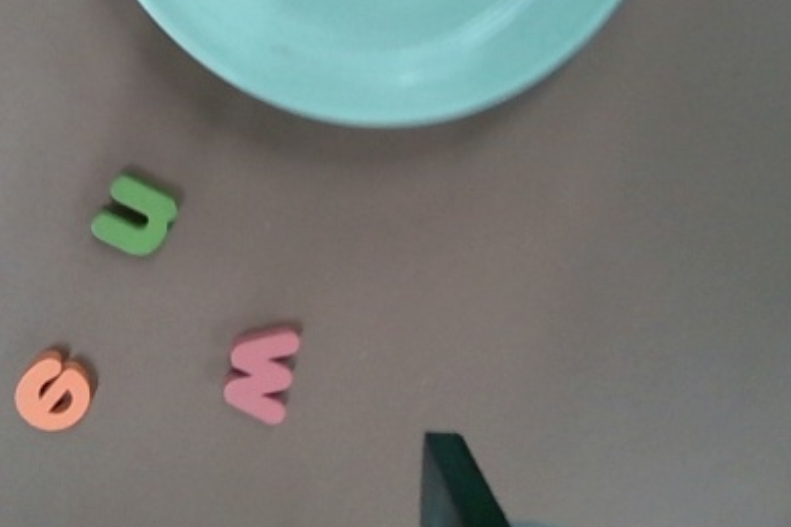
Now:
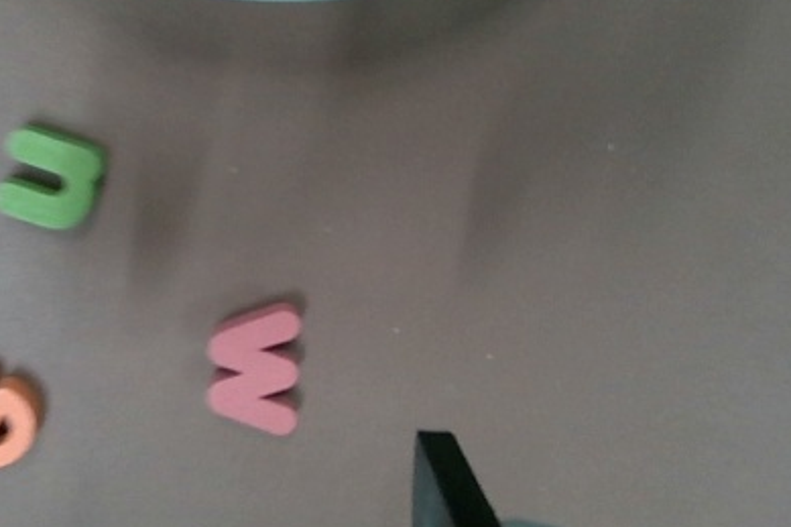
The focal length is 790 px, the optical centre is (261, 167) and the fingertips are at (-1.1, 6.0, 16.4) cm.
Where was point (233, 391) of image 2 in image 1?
[243, 388]
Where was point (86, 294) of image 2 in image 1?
[145, 304]
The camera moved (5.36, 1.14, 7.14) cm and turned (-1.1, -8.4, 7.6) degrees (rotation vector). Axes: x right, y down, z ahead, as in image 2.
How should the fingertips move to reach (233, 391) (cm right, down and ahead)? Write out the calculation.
Same point in image 1: (243, 388)
Lens distortion: small
Without the rotation = (243, 388) rotated by (1.1, 8.4, -7.6) degrees = (387, 367)
Parallax in x = 387 - 233 = 154 px
Pixels from centre = 387 - 261 = 126 px
Depth = (focal length * move right - pixels from centre * move ahead) / parallax = (790 * 5.36 - 126 * 7.14) / 154 = (4234.4 - 899.64) / 154 = 3334.76 / 154 = 21.7 cm
Right of the camera = (x - centre x) * depth / focal length = (233 - 261) * 21.7 / 790 = -0.8 cm
Down from the camera = (y - centre y) * depth / focal length = (391 - 167) * 21.7 / 790 = 6.2 cm
From the fingertips = (right, down, depth) - fingertips = (-0.8, 6.2, 21.7) - (-1.1, 6.0, 16.4) = (0.3, 0.2, 5.3) cm
Between the fingers? no
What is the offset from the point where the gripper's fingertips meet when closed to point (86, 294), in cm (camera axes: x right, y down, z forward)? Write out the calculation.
Same point in image 1: (145, 304)
Lens distortion: small
Without the rotation = (145, 304) rotated by (1.1, 8.4, -7.6) degrees = (279, 294)
Parallax in x = 279 - 86 = 193 px
Pixels from centre = 279 - 261 = 18 px
Depth = (focal length * move right - pixels from centre * move ahead) / parallax = (790 * 5.36 - 18 * 7.14) / 193 = (4234.4 - 128.52) / 193 = 4105.88 / 193 = 21.3 cm
Right of the camera = (x - centre x) * depth / focal length = (86 - 261) * 21.3 / 790 = -4.7 cm
Down from the camera = (y - centre y) * depth / focal length = (294 - 167) * 21.3 / 790 = 3.4 cm
From the fingertips = (right, down, depth) - fingertips = (-4.7, 3.4, 21.3) - (-1.1, 6.0, 16.4) = (-3.6, -2.6, 4.9) cm
Between the fingers? no
